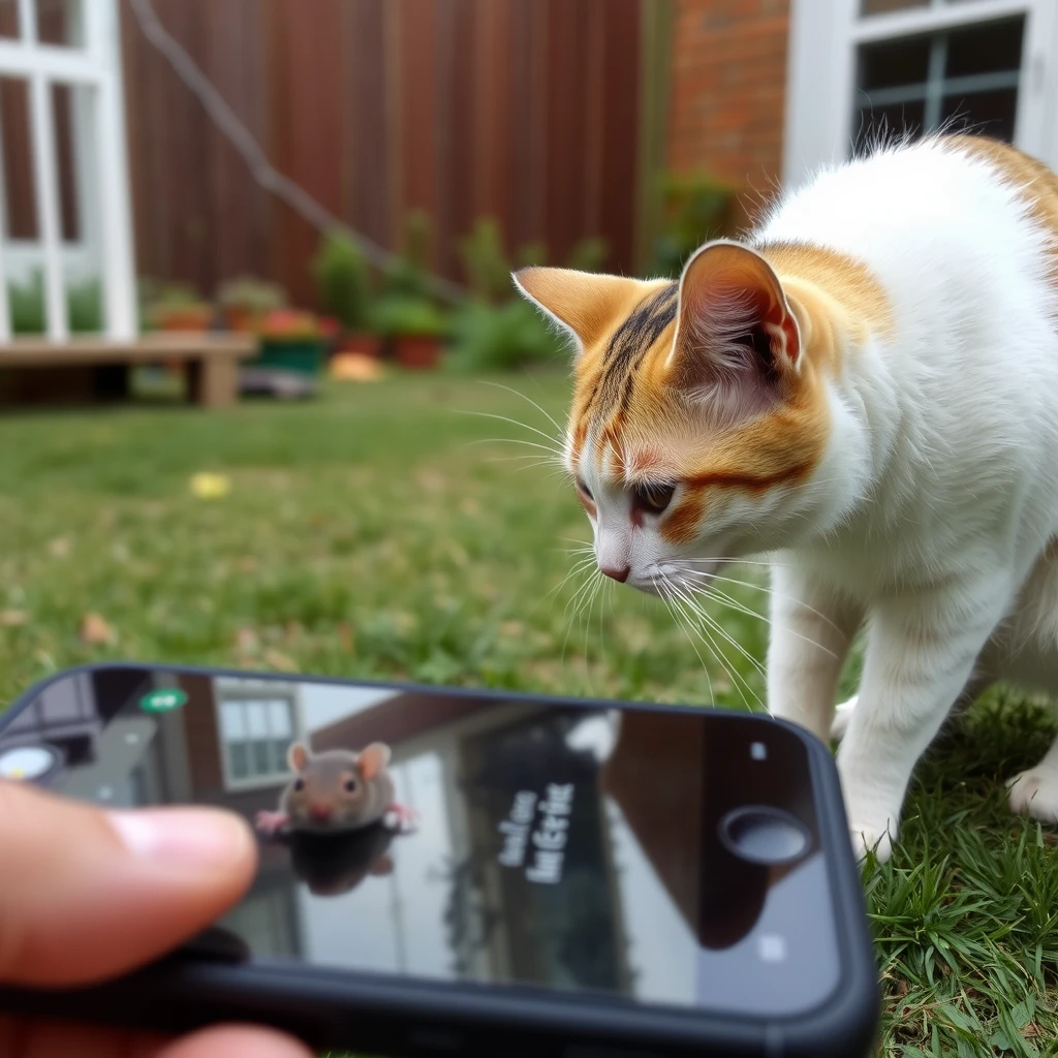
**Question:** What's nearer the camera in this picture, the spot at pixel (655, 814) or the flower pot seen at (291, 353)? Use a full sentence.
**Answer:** Out of the spot at pixel (655, 814) and the flower pot seen at (291, 353), closest to the camera is the spot at pixel (655, 814).

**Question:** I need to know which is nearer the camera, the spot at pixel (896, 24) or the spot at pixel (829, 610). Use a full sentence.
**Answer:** Looking at the spot at pixel (896, 24) and the spot at pixel (829, 610), the camera sits closer to the spot at pixel (829, 610).

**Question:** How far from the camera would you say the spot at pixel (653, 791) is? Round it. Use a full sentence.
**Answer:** The image puts the spot at pixel (653, 791) at a depth of 1.1 m.

